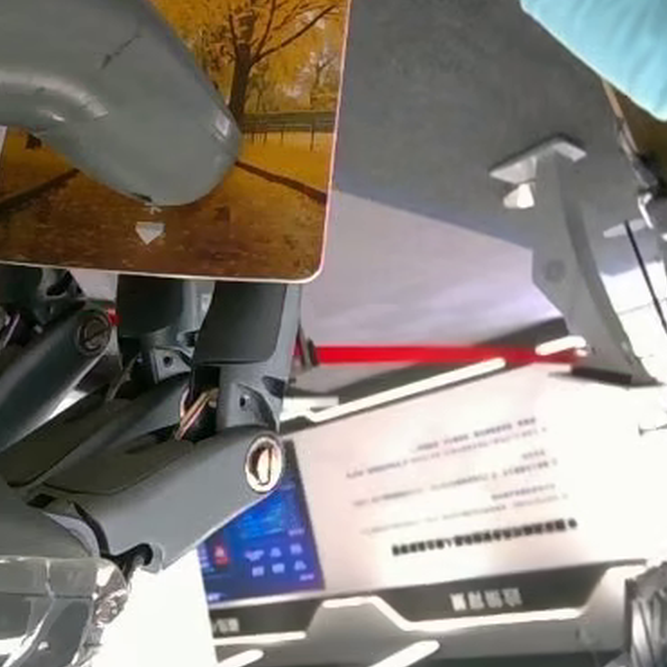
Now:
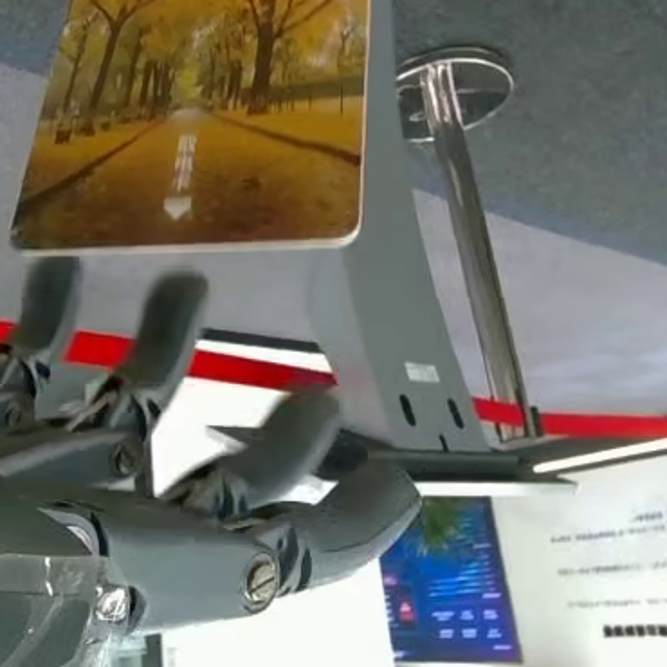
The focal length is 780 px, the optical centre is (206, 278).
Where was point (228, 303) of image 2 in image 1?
hidden
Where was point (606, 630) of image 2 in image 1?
[394, 549]
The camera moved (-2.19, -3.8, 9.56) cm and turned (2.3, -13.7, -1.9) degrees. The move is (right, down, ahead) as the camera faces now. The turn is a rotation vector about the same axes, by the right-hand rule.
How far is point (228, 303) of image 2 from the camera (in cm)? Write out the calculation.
In image 1: hidden, so can't triangulate
Estimated depth ≈ 337.3 cm
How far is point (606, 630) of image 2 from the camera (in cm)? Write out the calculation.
In image 1: (394, 549)
Lens distortion: small
Without the rotation = (394, 549) rotated by (-2.3, 13.7, 1.9) degrees = (602, 622)
Parallax in y = 622 − 630 = -8 px, too small to triangulate
Estimated depth ≈ 709.2 cm
